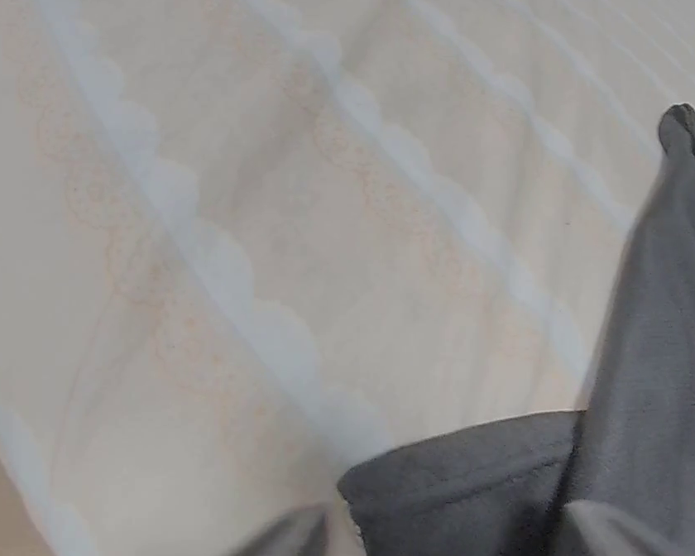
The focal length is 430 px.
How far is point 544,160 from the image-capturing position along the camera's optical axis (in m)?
0.164

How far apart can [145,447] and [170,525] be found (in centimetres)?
1.9

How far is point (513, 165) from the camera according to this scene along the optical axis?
15.9cm

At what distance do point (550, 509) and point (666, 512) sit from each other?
4.4 cm

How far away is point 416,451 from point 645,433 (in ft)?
0.250

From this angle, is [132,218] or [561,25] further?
[561,25]

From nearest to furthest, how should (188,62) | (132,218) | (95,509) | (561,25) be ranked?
(95,509) → (132,218) → (188,62) → (561,25)

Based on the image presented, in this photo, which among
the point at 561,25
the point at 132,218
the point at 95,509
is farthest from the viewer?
the point at 561,25

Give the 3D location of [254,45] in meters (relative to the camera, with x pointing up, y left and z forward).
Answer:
(0.090, 0.039, 0.160)

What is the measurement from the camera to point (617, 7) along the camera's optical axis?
28.7cm

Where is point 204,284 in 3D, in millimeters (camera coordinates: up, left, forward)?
(-1, 39, 117)

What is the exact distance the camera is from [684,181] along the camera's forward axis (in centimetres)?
17.0

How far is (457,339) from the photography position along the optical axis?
0.121 meters

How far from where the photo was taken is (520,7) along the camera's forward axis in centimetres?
22.7

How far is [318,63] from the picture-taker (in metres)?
0.161

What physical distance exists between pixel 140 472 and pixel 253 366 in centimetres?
3.8

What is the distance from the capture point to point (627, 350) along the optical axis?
118 millimetres

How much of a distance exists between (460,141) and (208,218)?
9.7 centimetres

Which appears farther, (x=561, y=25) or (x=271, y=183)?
(x=561, y=25)

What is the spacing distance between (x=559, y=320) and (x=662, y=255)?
63 millimetres

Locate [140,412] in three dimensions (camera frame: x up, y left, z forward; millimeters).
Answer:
(-32, 52, 101)

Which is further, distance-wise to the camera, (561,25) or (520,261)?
(561,25)

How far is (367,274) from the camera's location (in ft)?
0.417
